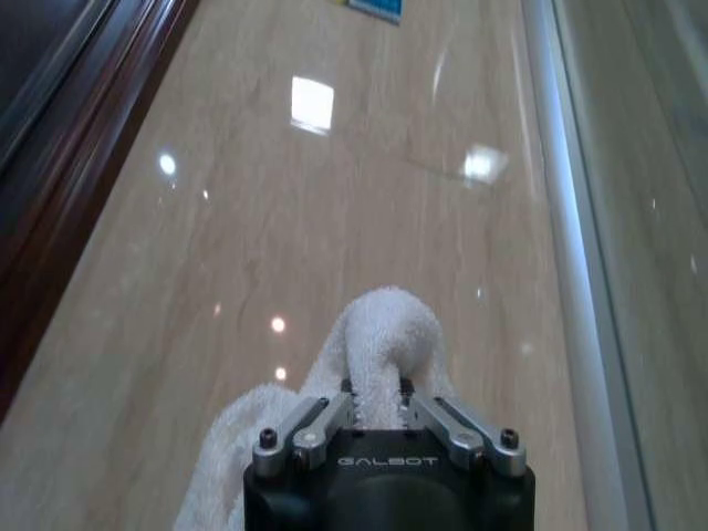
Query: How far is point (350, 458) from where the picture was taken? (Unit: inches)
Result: 5.1 in
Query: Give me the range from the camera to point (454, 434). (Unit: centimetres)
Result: 13.5 cm
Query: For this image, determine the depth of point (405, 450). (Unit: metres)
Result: 0.136 m
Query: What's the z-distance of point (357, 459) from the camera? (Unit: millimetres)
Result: 129 mm
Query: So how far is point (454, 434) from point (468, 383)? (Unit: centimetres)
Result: 20.4 cm
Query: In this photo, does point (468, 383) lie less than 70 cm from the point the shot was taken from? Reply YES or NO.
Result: YES
